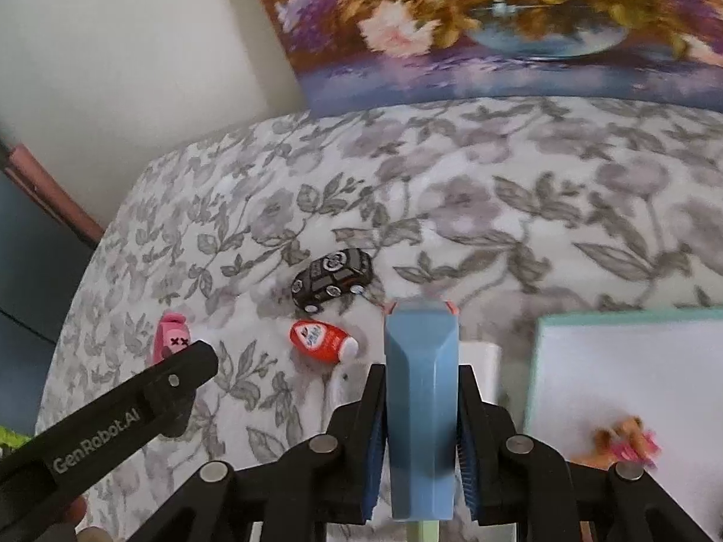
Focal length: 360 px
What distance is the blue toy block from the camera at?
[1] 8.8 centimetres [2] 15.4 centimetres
[1] 8.8 centimetres
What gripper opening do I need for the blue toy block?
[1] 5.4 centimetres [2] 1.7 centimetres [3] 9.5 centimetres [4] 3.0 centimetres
[2] 1.7 centimetres
